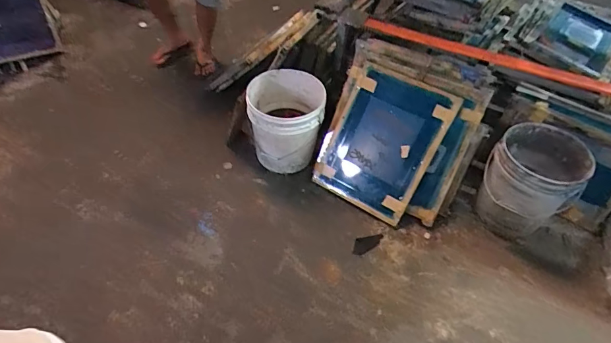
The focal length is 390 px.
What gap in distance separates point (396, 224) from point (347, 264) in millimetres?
271

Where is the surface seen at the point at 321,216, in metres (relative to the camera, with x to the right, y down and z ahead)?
(0.071, 0.196, 1.706)

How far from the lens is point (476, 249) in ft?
5.301

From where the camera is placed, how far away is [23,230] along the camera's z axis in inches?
60.56

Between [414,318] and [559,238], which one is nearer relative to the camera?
[414,318]

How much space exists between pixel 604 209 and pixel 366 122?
105.3 cm

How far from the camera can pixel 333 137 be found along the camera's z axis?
5.820 ft

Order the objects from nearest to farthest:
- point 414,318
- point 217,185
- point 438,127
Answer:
point 414,318 < point 438,127 < point 217,185

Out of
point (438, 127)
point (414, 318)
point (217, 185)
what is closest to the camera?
point (414, 318)

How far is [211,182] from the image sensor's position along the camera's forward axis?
5.777 ft

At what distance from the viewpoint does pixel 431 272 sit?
153.5 centimetres

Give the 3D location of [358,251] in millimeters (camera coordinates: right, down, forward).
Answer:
(213, 323, 1606)

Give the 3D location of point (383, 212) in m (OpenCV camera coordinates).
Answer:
(0.326, 0.174, 1.667)

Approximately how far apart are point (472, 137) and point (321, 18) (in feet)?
2.754

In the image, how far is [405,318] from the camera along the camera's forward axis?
1.416m

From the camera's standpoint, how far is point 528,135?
1.595 metres

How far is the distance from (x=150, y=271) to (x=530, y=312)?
1.411m

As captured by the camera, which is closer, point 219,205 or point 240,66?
point 219,205

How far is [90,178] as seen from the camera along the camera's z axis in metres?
1.711

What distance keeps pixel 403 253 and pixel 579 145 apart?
766 millimetres

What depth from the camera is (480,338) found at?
4.508 feet

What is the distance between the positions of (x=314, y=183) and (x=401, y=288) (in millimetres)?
579
